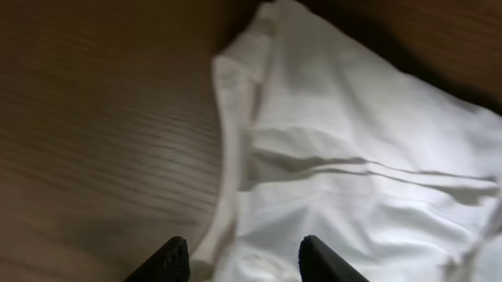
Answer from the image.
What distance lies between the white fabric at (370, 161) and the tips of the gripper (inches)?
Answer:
5.1 inches.
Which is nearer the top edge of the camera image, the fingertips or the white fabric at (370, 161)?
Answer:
The white fabric at (370, 161).
